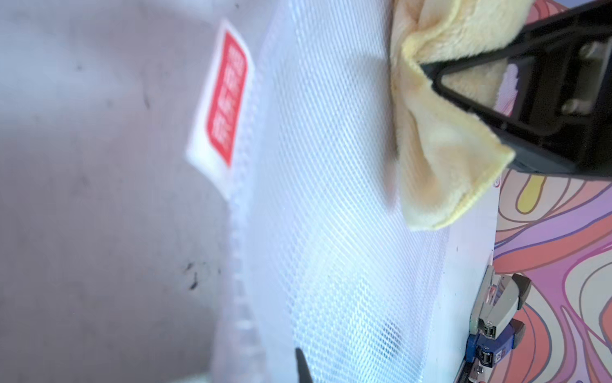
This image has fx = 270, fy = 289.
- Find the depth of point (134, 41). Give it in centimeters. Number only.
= 5.2
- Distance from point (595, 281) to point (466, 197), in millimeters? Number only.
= 636
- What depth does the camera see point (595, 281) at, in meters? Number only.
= 0.546
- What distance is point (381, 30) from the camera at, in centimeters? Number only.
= 14.0
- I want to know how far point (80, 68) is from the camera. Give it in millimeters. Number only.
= 46
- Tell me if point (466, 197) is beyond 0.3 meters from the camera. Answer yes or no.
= no
